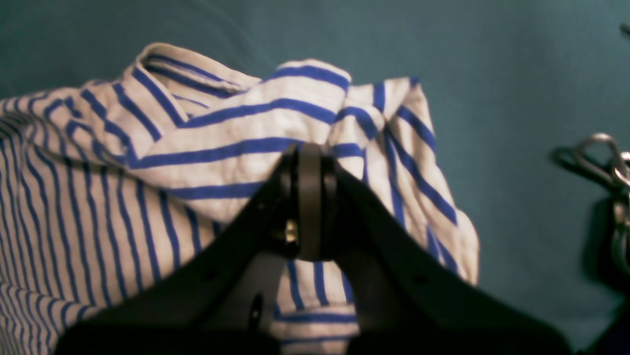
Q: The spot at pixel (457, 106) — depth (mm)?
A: 155
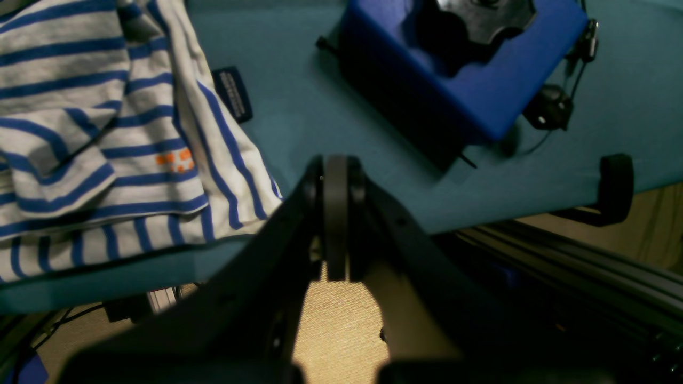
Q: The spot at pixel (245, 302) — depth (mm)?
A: 56
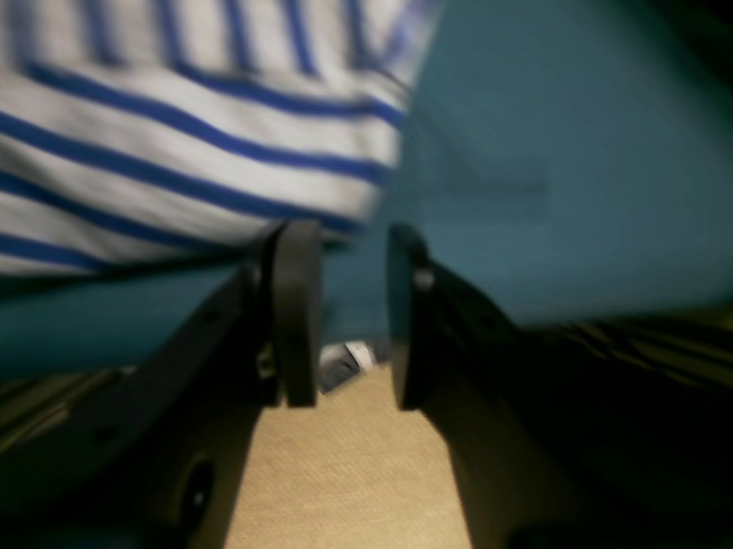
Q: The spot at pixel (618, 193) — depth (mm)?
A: 154
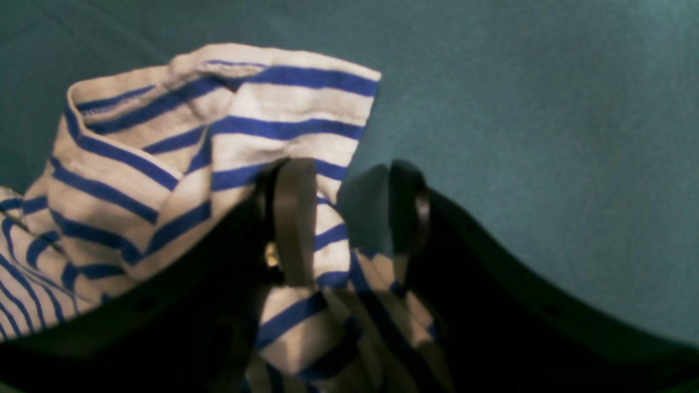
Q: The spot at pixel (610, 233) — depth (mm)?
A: 100
